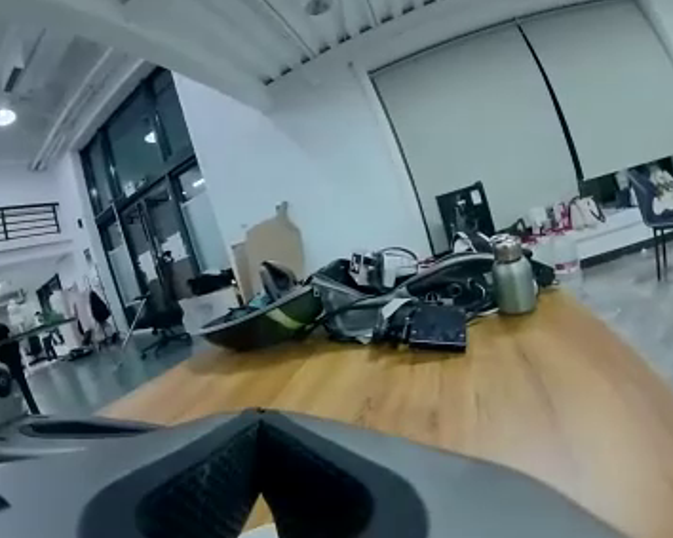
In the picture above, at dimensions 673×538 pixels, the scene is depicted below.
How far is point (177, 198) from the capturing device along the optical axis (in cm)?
383.4

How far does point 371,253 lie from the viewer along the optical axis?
2.486ft

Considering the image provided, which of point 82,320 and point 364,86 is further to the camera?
point 82,320

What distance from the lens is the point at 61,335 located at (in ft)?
11.321

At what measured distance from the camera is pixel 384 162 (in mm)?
3159

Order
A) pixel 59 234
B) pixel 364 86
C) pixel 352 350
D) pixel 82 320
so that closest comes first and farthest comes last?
1. pixel 352 350
2. pixel 364 86
3. pixel 82 320
4. pixel 59 234

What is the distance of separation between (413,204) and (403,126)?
2.853 ft

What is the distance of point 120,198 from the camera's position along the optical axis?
401.1 cm

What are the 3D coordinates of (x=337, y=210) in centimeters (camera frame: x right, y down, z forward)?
(2.2, -69.3, 339.2)

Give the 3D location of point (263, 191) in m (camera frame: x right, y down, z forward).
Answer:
(-0.912, -1.017, 3.540)

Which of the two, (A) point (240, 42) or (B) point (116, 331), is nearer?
(A) point (240, 42)

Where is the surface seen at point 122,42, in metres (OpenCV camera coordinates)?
(-1.384, -1.649, 1.337)

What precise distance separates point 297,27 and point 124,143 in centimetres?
367.9

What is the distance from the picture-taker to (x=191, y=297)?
3.704 meters

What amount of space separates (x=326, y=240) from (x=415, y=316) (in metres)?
2.991

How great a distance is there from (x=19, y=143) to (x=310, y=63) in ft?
16.503

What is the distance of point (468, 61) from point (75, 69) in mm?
4909

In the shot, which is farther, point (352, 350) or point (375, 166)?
point (375, 166)

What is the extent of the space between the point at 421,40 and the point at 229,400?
12.111 ft

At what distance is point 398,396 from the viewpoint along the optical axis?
15.92 inches

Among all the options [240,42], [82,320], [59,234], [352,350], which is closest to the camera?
[352,350]

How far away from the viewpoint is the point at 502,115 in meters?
2.780

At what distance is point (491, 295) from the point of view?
0.595 metres
